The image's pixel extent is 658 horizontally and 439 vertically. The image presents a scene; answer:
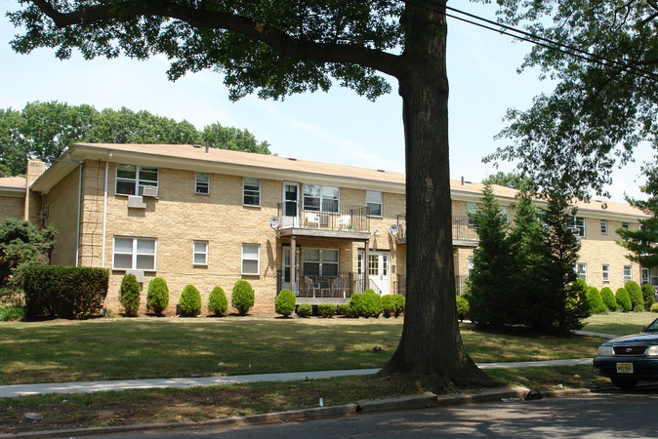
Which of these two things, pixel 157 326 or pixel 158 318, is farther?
pixel 158 318

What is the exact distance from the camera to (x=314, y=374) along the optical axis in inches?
518

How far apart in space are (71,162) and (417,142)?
67.0 feet

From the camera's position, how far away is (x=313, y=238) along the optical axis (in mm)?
31764

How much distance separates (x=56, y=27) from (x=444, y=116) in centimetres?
697

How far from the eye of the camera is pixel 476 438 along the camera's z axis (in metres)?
7.63

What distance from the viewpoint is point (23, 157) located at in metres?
67.0

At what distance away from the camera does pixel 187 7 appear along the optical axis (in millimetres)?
12518

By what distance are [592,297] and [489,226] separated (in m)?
15.9

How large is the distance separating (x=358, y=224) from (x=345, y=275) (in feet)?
8.21

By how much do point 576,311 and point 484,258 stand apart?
3498mm

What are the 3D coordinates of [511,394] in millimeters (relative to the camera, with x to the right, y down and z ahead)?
(3028, 2919, 11483)

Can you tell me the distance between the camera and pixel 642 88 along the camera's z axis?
19.4 meters

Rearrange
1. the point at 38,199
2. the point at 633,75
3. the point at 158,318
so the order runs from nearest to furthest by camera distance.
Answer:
the point at 633,75
the point at 158,318
the point at 38,199

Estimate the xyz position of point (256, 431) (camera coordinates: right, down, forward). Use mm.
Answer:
(-867, 2565, 8620)

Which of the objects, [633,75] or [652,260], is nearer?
[633,75]

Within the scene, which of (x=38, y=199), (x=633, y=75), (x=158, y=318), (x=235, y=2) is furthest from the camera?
(x=38, y=199)

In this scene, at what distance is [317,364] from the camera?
47.0 ft

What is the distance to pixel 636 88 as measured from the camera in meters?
19.5

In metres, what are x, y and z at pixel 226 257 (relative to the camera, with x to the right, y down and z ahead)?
(-4.25, 1.58, 30.14)

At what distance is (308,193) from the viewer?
32506 mm

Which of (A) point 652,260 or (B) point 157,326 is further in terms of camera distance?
(A) point 652,260

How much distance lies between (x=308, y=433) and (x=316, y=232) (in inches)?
873
